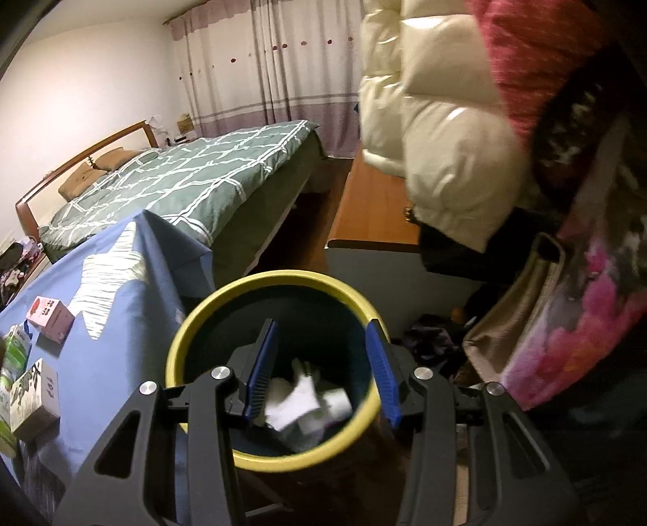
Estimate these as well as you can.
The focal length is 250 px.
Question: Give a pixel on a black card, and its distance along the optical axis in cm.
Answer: not visible

Question: Any idea how far the spot at column 364, row 136 is from the spot at column 323, row 398? [cm] No need to be exact.
Answer: 38 cm

Question: Locate a puffy jacket with one point.
Answer: column 445, row 134

